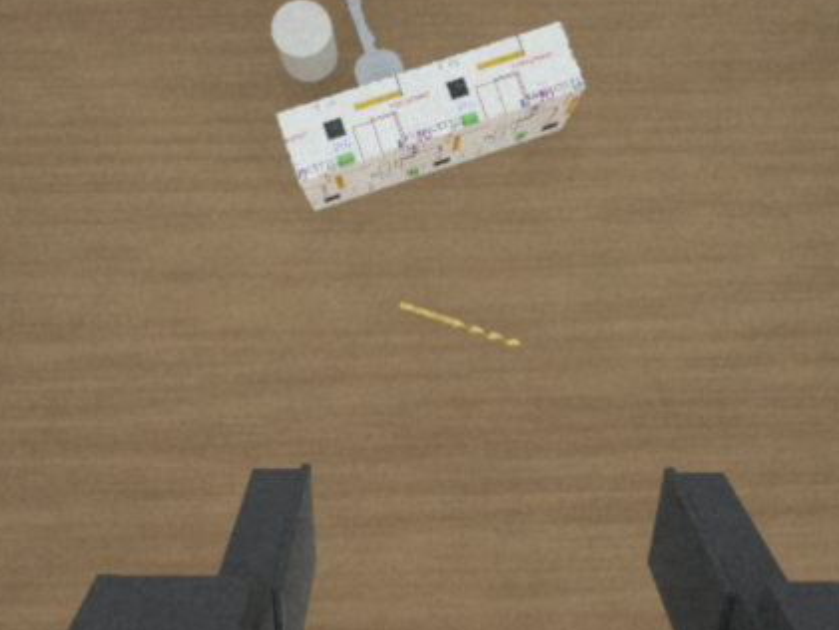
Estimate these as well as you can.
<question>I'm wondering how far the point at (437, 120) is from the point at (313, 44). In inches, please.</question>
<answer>3 inches</answer>
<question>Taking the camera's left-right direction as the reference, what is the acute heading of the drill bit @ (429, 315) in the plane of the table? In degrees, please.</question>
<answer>19 degrees</answer>
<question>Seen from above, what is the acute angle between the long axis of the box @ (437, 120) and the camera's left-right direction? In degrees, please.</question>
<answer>19 degrees</answer>
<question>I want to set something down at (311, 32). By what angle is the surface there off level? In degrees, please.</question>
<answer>0 degrees</answer>
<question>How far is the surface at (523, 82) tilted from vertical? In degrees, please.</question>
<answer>90 degrees</answer>
